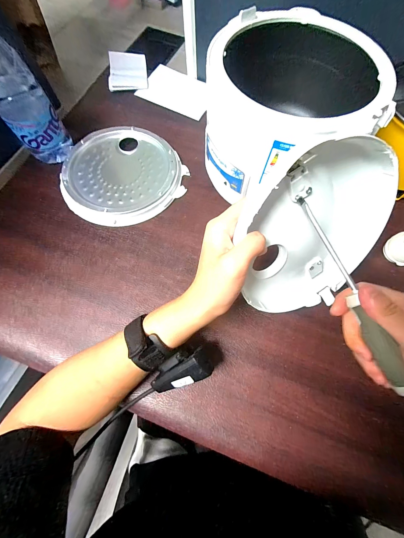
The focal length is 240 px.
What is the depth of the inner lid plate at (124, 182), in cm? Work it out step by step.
Opposite edges: (59, 175), (190, 175)
Real size ~ 22.4 cm
Apparent size = 190 - 59 = 131 px
Distance = focal length * real size / apparent size = 240 * 22.4 / 131 = 41.0 cm
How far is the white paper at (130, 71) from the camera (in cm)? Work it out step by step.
Opposite edges: (127, 52), (127, 90)
Real size ~ 8.0 cm
Apparent size = 90 - 52 = 38 px
Distance = focal length * real size / apparent size = 240 * 8.0 / 38 = 50.5 cm
